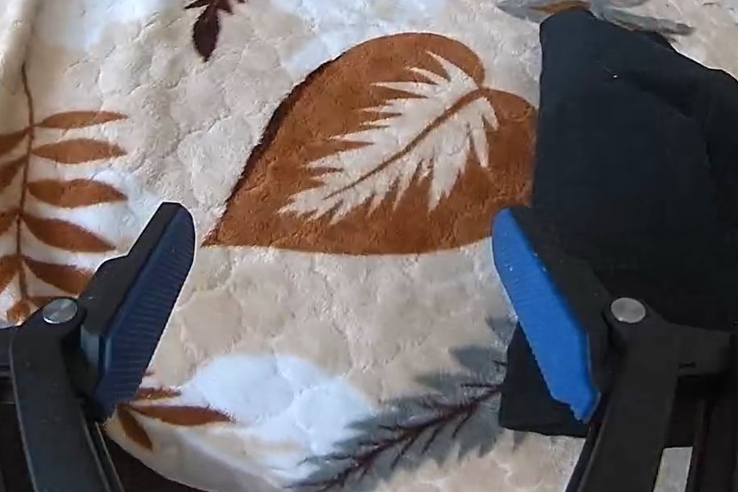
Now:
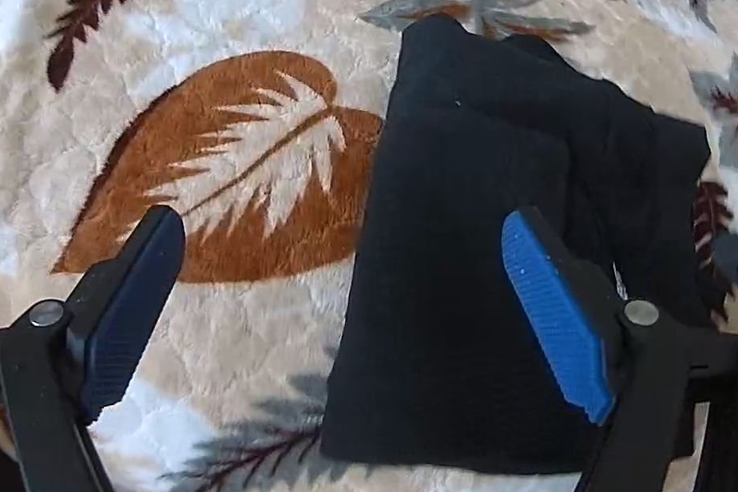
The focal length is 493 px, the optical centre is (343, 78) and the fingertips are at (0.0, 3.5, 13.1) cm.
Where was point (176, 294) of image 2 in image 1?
[341, 267]
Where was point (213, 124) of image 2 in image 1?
[373, 100]
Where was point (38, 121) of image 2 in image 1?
[186, 88]
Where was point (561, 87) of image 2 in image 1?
[691, 75]
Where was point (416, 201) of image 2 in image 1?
[580, 173]
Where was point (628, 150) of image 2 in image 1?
out of view
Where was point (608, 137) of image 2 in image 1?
[728, 125]
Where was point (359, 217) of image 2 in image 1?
[516, 193]
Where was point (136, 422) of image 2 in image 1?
[285, 403]
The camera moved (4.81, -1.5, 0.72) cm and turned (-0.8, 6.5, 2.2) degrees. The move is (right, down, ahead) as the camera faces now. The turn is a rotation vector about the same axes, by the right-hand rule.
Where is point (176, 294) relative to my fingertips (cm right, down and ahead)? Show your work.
Same point in image 1: (341, 267)
Lens distortion: too large to triangulate
Depth ≈ 17.4 cm
Right of the camera ≈ -6.6 cm
Down from the camera ≈ 8.6 cm
Offset = (right, down, depth) - fingertips = (-6.6, 8.6, 17.4) - (0.0, 3.5, 13.1) = (-6.6, 5.1, 4.3) cm
Would the fingertips close on that exact spot? no
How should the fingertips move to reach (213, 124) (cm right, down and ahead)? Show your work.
Same point in image 1: (373, 100)
Lens distortion: small
With the camera's turn undone = (373, 100) rotated by (0.8, -6.5, -2.2) degrees = (318, 93)
Shift in x = 318 - 213 = 105 px
Pixels from centre = 318 - 343 = -25 px
Depth = (focal length · move right - pixels from centre · move ahead) / shift = (493 · 4.81 - (-25) · 0.72) / 105 = (2371.33 - (-18)) / 105 = 2389.33 / 105 = 22.8 cm
Right of the camera ≈ -6.2 cm
Down from the camera ≈ 2.2 cm
Offset = (right, down, depth) - fingertips = (-6.2, 2.2, 22.8) - (0.0, 3.5, 13.1) = (-6.2, -1.3, 9.7) cm
Would the fingertips close on that exact spot? no
